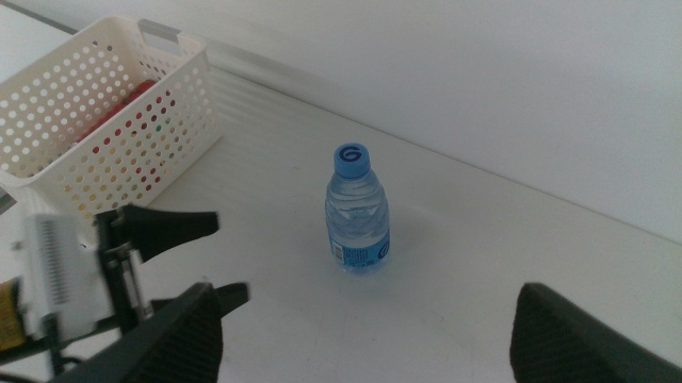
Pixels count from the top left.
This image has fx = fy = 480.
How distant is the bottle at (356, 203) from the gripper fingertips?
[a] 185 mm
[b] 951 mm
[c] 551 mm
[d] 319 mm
d

